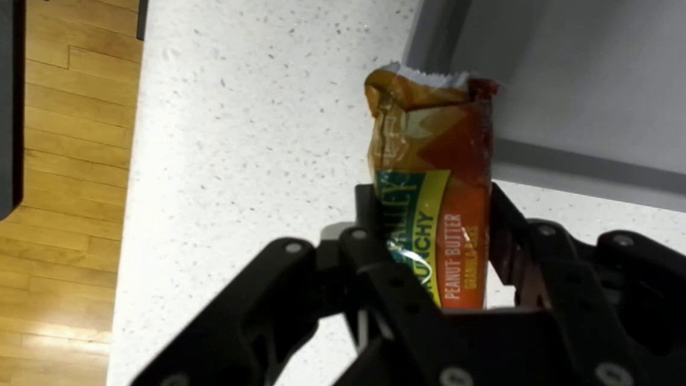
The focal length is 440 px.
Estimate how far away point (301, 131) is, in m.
0.246
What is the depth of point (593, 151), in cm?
26.6
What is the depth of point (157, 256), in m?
0.273
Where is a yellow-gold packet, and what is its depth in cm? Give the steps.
Pixel: (421, 193)
Edges: (373, 182), (489, 189)
Span in the image = √((489 - 373)² + (189 - 182)²) = 116 px
Physical span ≈ 3.8 cm
Distance = focal length × physical span / span in the image = 440 × 3.8 / 116 = 14.4 cm
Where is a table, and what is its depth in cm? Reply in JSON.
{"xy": [246, 132], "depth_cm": 24.3}
